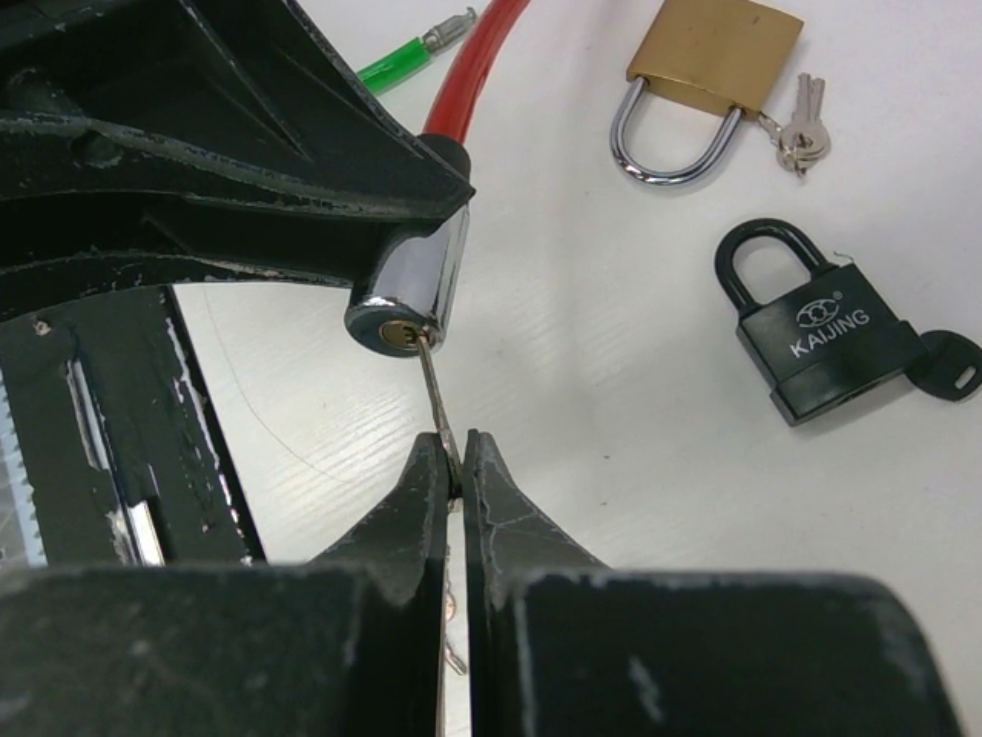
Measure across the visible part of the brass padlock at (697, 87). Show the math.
True size ≈ 6.4 cm
Opposite edges: (636, 54), (752, 117)
Size in pixels = √((752 − 636)² + (117 − 54)²) = 132 px
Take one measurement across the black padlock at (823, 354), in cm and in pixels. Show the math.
True size ≈ 6.4 cm
Opposite edges: (784, 415), (869, 284)
Size in pixels = √((869 − 784)² + (415 − 284)²) = 156 px
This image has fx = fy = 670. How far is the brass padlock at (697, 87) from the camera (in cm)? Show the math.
Distance = focal length × true size ÷ size in pixels = 670 × 6.4 ÷ 132 = 32.5 cm
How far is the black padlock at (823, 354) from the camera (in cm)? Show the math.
Distance = focal length × true size ÷ size in pixels = 670 × 6.4 ÷ 156 = 27.5 cm
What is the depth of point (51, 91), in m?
0.131
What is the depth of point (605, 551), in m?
0.291
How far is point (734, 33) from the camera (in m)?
0.312
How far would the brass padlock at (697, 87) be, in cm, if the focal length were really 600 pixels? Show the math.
Distance = focal length × true size ÷ size in pixels = 600 × 6.4 ÷ 132 = 29.1 cm
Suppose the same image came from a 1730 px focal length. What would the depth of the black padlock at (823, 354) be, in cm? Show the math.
Distance = focal length × true size ÷ size in pixels = 1730 × 6.4 ÷ 156 = 71.0 cm
